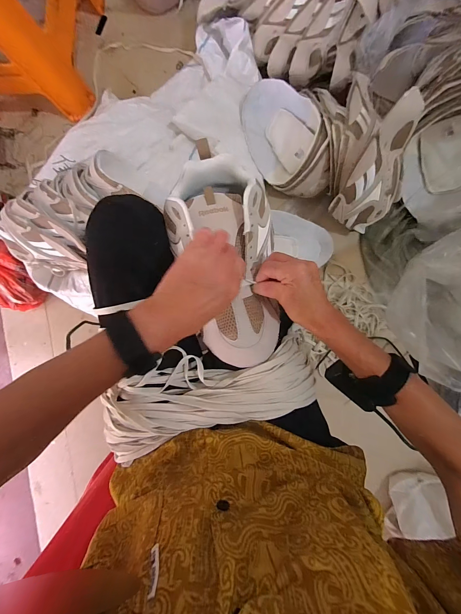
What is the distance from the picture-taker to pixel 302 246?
2.231 feet

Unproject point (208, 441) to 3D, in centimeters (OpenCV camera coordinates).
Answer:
(-2.8, 17.0, 33.3)

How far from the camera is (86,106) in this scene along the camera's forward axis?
740 mm

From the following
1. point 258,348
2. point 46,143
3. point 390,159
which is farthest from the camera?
point 46,143

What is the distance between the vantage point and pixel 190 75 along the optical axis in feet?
2.271

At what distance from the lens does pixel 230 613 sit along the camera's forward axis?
173mm

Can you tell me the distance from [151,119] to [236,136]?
215 millimetres

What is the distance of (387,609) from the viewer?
0.166m

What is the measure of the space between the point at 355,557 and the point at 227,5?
0.964 metres

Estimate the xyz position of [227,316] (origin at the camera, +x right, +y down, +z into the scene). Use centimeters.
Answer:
(-0.4, 1.2, 32.9)

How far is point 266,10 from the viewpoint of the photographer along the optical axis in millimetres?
596

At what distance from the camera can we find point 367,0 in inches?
20.65

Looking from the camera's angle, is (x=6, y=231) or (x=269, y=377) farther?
(x=6, y=231)

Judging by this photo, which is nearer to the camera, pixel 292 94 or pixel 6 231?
pixel 6 231

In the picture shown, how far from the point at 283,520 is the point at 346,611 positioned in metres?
0.083

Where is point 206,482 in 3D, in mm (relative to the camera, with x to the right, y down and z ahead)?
(-25, 177, 267)

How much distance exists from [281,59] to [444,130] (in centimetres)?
39.2

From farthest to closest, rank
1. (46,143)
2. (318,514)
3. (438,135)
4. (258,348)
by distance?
1. (46,143)
2. (438,135)
3. (258,348)
4. (318,514)

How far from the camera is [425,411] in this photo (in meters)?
0.269

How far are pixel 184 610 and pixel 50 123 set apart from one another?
106.6 centimetres

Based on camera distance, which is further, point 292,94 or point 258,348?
point 292,94

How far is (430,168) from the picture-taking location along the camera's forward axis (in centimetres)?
58.6

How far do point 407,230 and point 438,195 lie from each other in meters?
0.087
